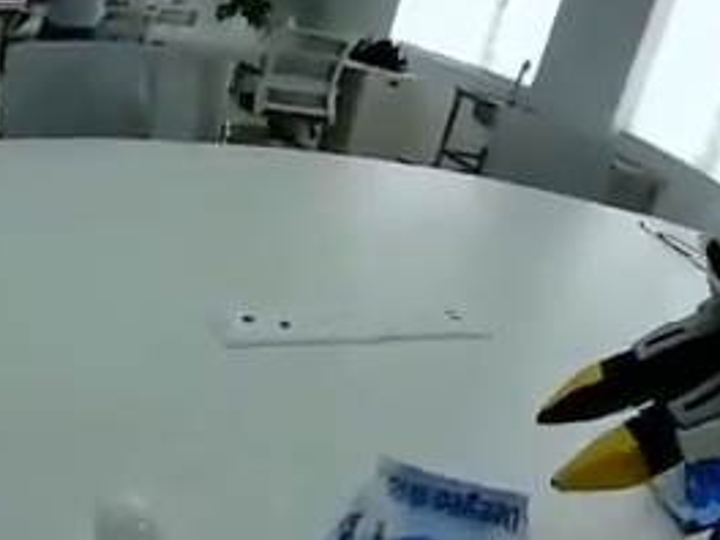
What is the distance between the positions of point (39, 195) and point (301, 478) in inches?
20.44

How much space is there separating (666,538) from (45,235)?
652mm

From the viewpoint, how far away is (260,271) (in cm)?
58.3

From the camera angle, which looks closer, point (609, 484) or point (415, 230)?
point (609, 484)

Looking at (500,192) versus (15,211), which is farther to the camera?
(500,192)

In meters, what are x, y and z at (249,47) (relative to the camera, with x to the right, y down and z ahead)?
(-0.606, -1.279, 3.053)

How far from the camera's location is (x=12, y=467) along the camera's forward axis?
0.924 feet

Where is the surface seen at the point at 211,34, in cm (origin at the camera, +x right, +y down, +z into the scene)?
(-86.5, -144.8, 317.8)

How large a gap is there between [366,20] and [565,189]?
143.75 inches

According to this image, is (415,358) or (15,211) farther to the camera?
(15,211)

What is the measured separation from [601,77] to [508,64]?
2.690ft

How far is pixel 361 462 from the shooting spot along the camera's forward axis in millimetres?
371

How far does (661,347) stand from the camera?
0.286m

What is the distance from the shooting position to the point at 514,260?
2.734ft

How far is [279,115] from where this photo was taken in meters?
3.257

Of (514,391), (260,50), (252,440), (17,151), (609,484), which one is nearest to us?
(609,484)

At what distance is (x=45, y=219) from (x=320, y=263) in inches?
12.56

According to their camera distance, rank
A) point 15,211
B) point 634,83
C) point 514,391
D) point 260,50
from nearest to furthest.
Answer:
point 514,391
point 15,211
point 634,83
point 260,50

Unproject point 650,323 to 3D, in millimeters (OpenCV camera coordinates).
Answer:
(439, 64, 789)

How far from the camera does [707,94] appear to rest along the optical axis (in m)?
2.285

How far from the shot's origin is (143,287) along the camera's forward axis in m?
0.500

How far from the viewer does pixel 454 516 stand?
329mm

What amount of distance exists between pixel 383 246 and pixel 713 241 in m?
0.514
